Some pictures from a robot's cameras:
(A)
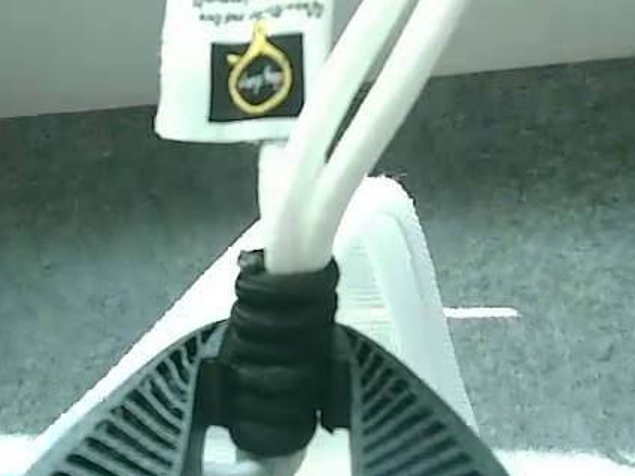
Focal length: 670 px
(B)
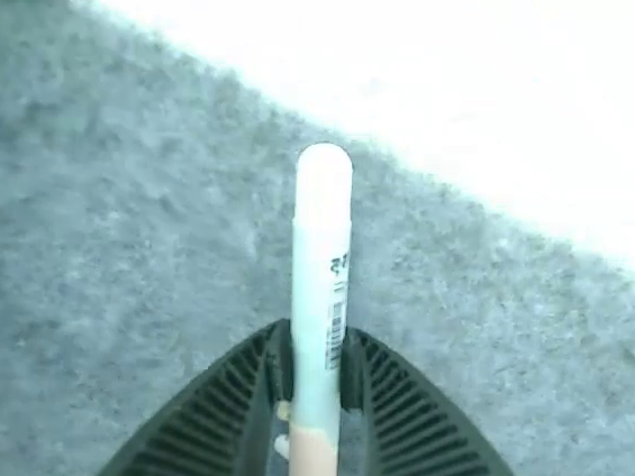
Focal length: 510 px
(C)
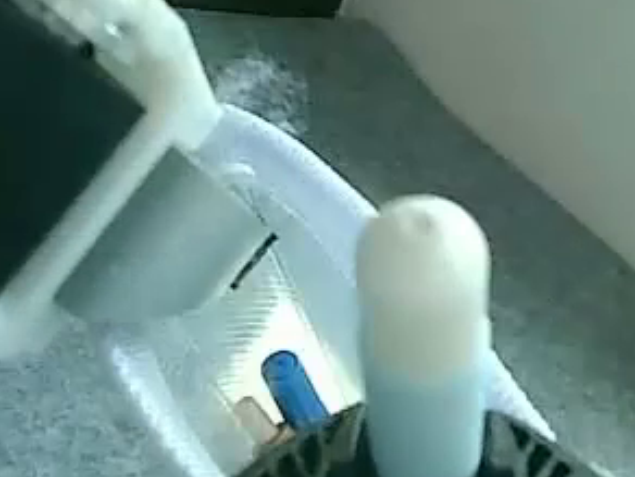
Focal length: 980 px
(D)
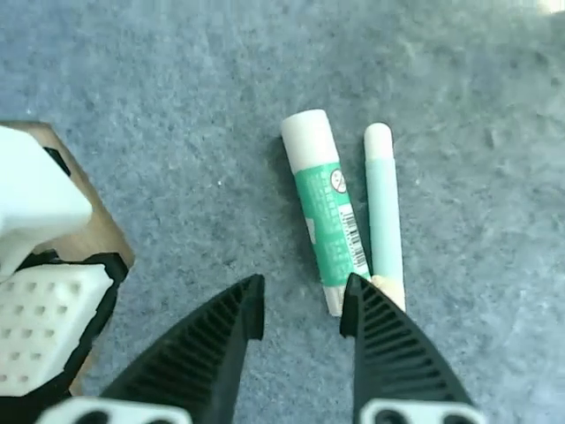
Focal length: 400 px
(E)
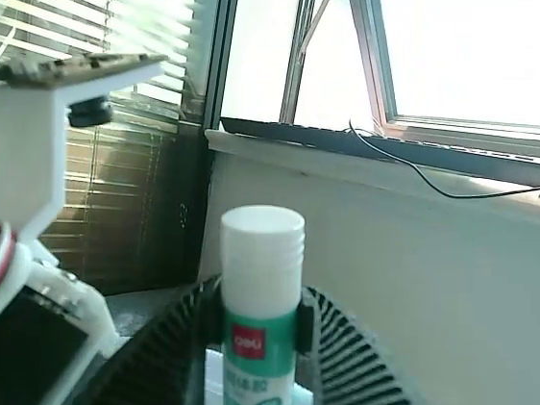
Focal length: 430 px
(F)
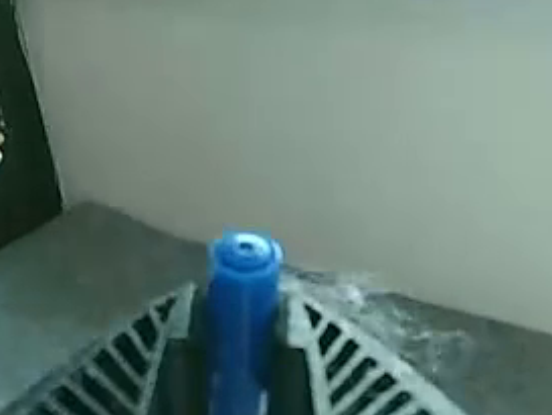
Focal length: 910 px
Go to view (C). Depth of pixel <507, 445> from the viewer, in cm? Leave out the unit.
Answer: 11.8
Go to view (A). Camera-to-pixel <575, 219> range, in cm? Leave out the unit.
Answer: 35.6
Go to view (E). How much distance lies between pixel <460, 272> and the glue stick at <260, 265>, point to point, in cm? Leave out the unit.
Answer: 36.2
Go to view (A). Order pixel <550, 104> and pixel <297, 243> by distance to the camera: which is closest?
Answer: pixel <297, 243>
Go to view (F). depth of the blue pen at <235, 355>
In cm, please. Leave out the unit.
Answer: 12.5
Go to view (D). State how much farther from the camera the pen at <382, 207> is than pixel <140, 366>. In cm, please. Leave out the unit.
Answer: 7.3
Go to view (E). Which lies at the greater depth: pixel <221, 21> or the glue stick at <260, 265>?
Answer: pixel <221, 21>
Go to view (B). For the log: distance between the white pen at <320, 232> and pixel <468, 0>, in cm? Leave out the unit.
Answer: 7.0
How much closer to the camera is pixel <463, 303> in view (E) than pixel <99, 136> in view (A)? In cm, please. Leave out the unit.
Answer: 6.4
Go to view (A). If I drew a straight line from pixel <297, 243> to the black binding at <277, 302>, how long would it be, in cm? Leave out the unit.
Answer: 1.1
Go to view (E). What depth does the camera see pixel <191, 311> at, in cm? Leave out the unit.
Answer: 10.8
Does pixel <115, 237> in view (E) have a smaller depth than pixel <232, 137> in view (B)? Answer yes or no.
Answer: no
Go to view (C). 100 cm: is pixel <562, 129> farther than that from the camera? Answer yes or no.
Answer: no
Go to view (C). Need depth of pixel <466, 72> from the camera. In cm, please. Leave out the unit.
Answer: 76.8
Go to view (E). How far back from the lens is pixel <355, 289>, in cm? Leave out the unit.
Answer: 49.1
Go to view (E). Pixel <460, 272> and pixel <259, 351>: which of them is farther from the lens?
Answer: pixel <460, 272>
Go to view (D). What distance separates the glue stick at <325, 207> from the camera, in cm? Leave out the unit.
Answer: 14.9
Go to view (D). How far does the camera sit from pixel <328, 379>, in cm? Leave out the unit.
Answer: 17.1
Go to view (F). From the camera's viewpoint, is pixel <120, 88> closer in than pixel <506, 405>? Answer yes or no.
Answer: no
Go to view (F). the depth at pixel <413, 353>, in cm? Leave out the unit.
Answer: 61.4
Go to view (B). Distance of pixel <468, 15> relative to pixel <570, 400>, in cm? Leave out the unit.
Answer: 11.5
